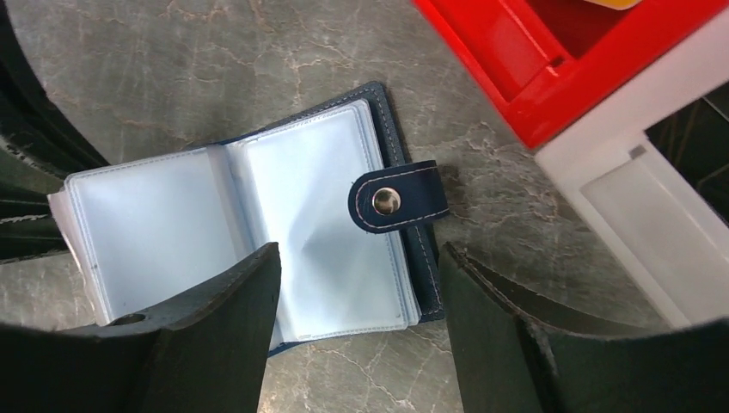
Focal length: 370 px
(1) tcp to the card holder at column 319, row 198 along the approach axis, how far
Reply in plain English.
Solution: The card holder at column 319, row 198 lies ahead of the gripper tips, along the gripper axis, by 2.3 centimetres.
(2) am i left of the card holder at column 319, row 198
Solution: no
